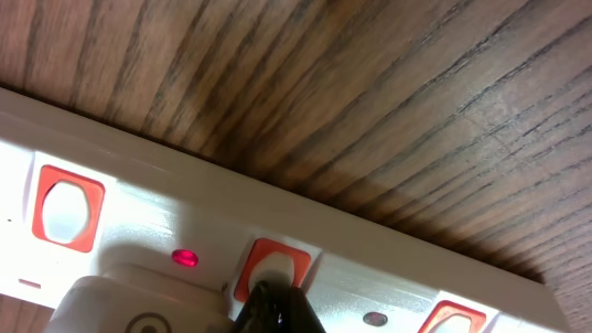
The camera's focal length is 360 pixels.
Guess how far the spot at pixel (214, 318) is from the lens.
8.1 centimetres

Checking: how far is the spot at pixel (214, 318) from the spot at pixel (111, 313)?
2.2 centimetres

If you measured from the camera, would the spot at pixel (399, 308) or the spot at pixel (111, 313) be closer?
the spot at pixel (111, 313)

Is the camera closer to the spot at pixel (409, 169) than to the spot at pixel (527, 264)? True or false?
true

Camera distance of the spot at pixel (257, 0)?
7.4 centimetres

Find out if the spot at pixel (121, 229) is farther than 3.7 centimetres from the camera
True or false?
true

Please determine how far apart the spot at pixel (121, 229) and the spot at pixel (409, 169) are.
7.6 centimetres

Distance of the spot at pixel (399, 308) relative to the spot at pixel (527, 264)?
5.0 centimetres

